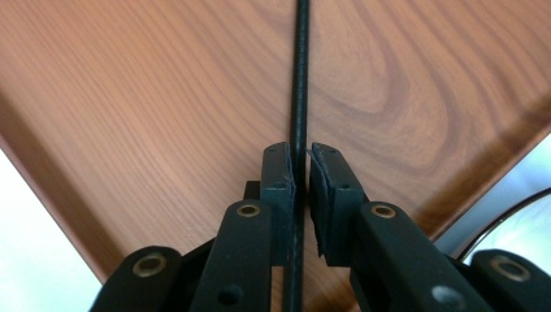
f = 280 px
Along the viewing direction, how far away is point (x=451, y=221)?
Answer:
11.3 centimeters
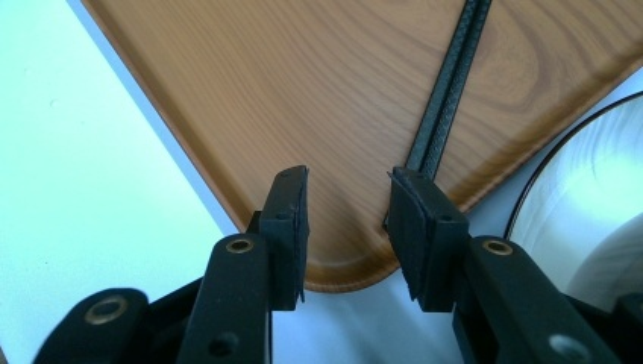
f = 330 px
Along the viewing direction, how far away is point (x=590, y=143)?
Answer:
11.5 centimeters
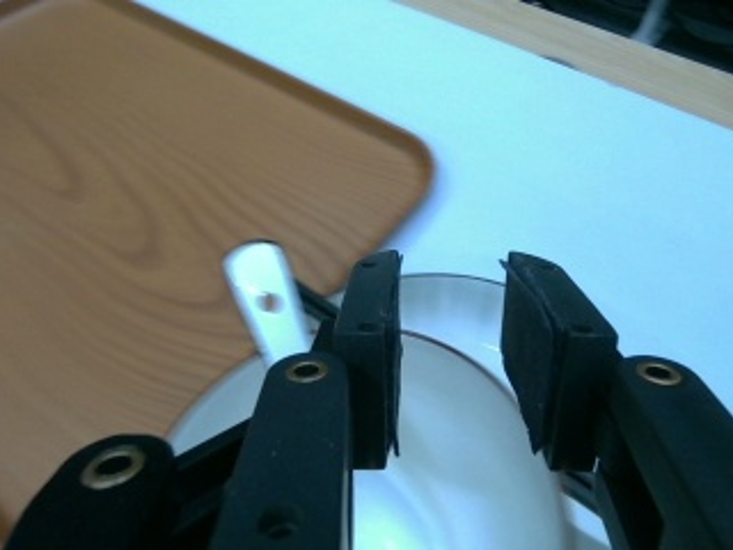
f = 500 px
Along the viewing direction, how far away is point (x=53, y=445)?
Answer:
22.0 centimeters
